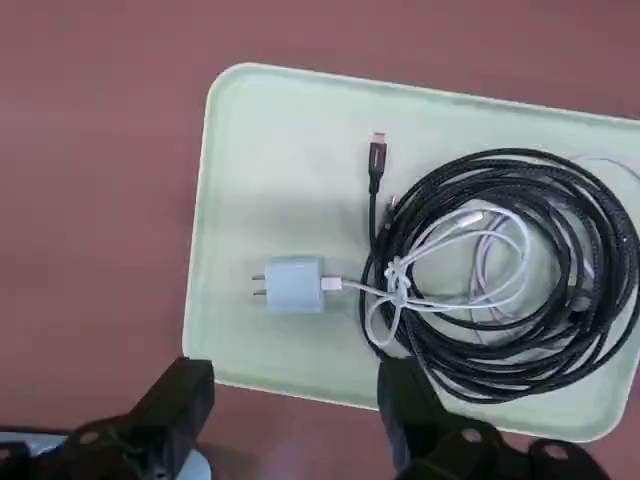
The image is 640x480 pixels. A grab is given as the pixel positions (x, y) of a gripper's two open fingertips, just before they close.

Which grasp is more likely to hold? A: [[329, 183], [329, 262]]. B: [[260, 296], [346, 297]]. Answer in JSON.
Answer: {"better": "B", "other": "slips"}

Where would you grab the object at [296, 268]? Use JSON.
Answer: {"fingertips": [[304, 244], [307, 320]]}

